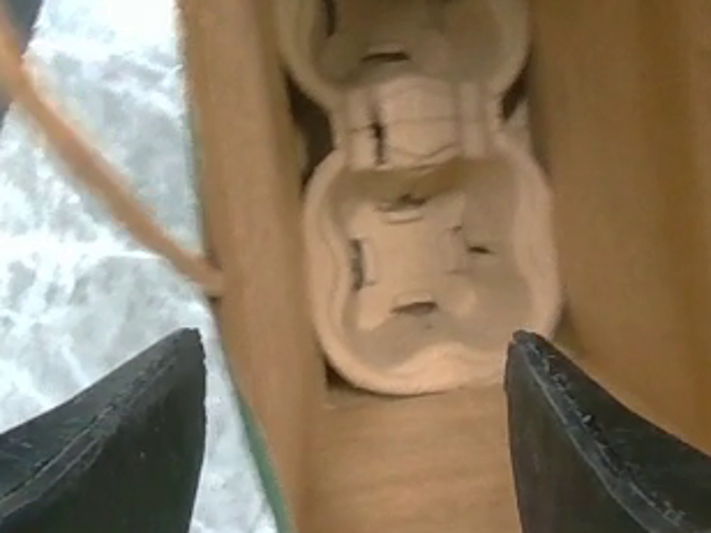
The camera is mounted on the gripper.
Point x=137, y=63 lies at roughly 40 centimeters from the camera.
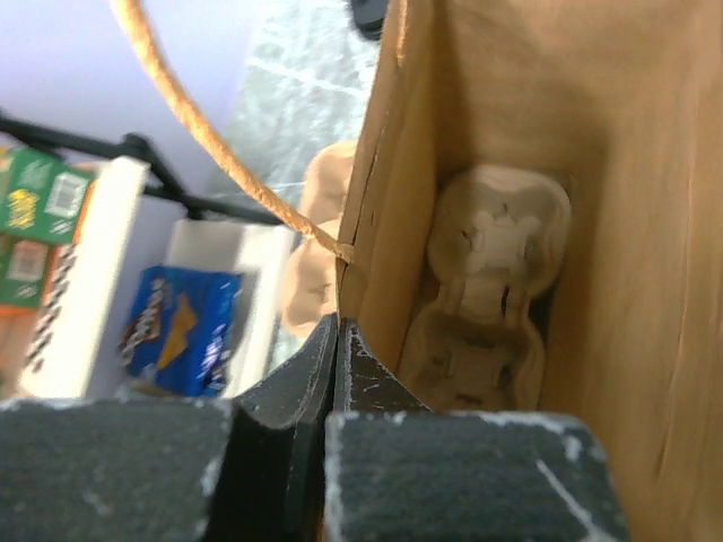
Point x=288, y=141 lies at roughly 63 centimeters from the camera.
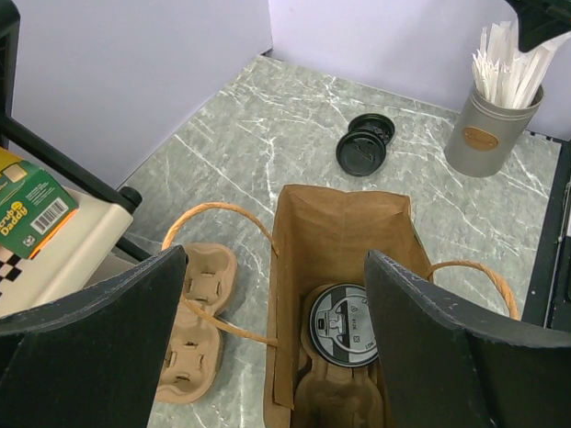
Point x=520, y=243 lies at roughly 57 centimeters from the camera.
